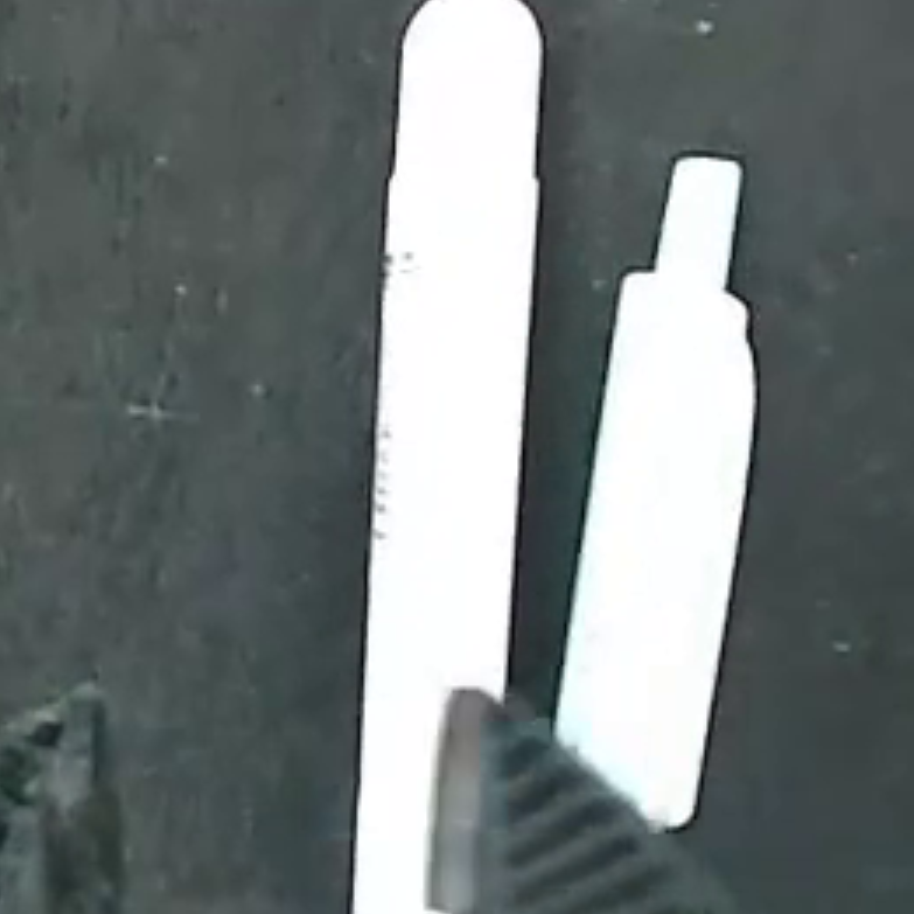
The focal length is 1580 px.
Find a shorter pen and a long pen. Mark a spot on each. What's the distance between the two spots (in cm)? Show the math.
Shorter pen: pixel (667, 502), depth ≈ 14.1 cm
Long pen: pixel (428, 558), depth ≈ 14.0 cm
Offset in the image plane ≈ 2.2 cm
Depth offset = 14.1 - 14.0 = 0.1 cm
Total distance = sqrt(offset in the image plane^2 + depth offset^2) = sqrt(2.2^2 + 0.1^2) = 2.2 cm
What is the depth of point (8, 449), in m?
0.146
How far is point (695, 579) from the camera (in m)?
0.142
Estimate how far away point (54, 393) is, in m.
0.146
